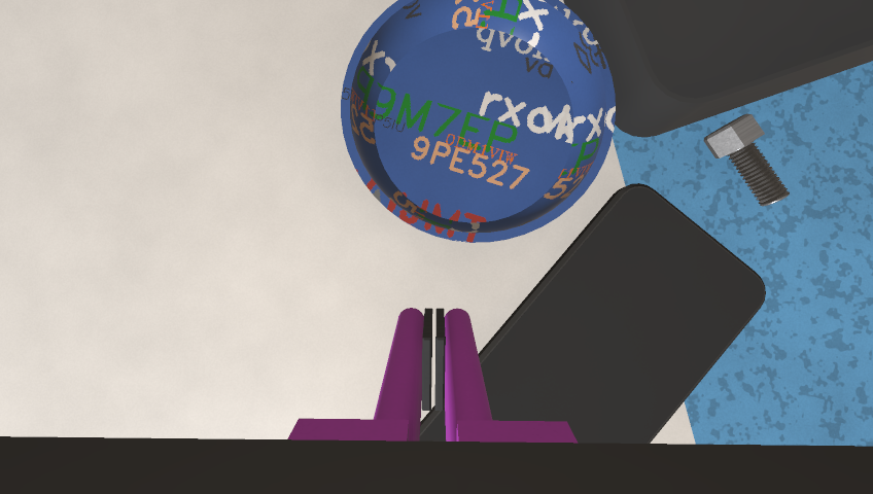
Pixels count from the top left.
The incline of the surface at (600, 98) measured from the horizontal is 84°.
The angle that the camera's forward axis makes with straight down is 4°.
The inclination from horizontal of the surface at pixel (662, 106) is 90°.
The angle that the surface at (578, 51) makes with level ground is 79°.
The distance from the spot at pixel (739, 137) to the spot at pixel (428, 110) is 5 inches.
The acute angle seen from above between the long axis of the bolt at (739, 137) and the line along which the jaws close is 58°.
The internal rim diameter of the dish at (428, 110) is 4 inches.
